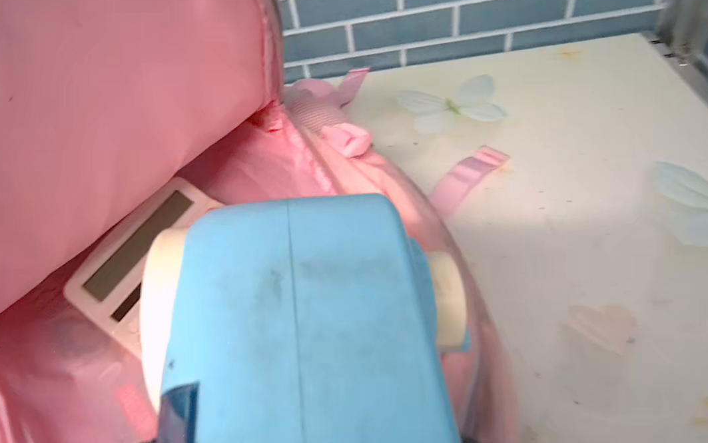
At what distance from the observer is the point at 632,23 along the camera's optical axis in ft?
1.774

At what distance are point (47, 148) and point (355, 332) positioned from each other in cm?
17.5

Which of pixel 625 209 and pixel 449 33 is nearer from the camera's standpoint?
pixel 625 209

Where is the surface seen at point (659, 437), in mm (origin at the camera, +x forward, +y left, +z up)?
(272, -163, -108)

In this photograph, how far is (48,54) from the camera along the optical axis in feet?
0.550

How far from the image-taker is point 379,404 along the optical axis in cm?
9.0

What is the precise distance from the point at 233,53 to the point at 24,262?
15.1 cm

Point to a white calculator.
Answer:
(136, 251)

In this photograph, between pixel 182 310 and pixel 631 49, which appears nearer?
pixel 182 310

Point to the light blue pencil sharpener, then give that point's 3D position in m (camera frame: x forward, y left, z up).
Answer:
[316, 396], at (0.089, 0.008, -0.032)

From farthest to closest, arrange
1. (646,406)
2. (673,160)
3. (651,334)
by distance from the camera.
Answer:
1. (673,160)
2. (651,334)
3. (646,406)

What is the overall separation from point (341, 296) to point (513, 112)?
0.415 meters

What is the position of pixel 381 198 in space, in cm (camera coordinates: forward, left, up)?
(11.9, -0.6, 0.6)

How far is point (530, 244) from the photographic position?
1.189 feet

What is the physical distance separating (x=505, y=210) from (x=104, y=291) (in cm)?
30.6

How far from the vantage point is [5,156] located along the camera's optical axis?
0.174 meters

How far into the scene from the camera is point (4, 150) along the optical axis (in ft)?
0.566

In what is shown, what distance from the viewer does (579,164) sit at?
413 mm

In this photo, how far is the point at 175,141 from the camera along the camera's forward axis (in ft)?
0.818
